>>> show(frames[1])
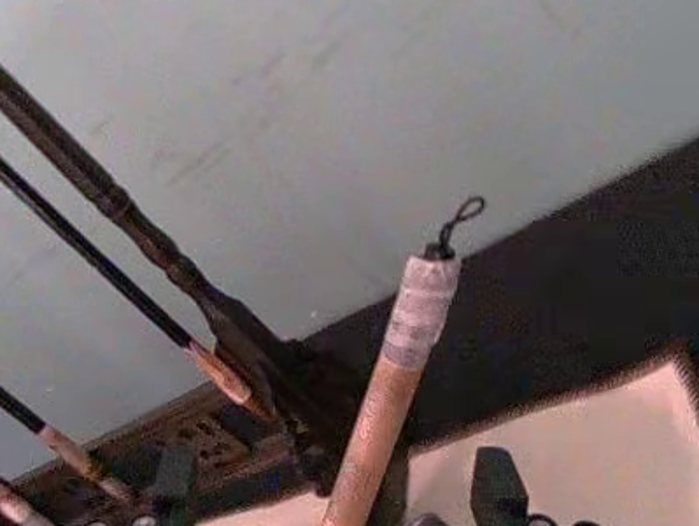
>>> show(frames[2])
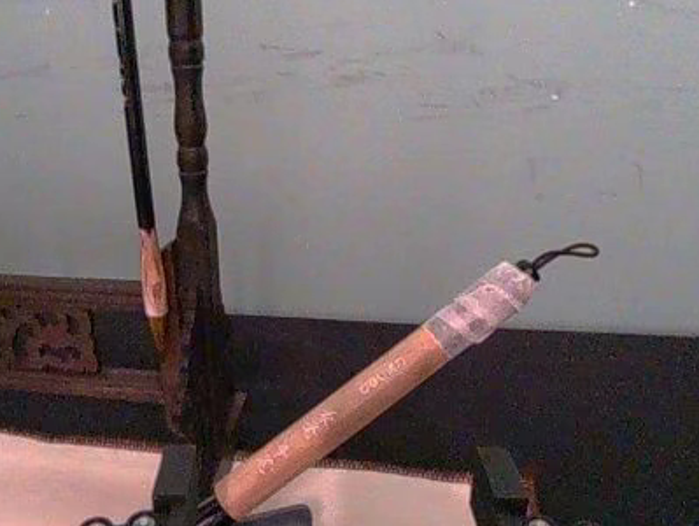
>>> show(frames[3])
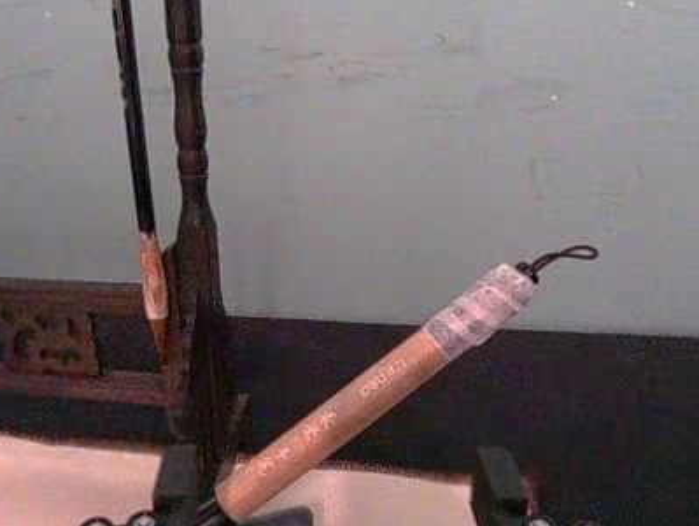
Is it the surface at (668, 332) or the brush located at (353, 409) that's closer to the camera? brush located at (353, 409)
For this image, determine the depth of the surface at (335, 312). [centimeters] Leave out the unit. 49.7
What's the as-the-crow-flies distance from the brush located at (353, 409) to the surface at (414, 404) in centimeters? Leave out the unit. 19.5
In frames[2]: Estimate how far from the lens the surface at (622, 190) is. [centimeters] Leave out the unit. 43.7
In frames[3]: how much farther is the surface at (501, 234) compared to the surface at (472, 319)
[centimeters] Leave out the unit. 25.3
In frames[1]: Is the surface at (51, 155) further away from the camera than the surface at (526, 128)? No
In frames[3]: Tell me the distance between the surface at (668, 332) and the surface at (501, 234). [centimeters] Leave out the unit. 13.2
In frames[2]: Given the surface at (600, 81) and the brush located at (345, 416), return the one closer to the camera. brush located at (345, 416)
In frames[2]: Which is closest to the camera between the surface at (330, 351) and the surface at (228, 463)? surface at (228, 463)
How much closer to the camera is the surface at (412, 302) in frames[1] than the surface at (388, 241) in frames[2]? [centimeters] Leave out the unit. 27.5
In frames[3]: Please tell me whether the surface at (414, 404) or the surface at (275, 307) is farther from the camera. surface at (275, 307)
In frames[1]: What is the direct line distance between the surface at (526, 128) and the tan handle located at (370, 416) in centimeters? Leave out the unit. 26.8
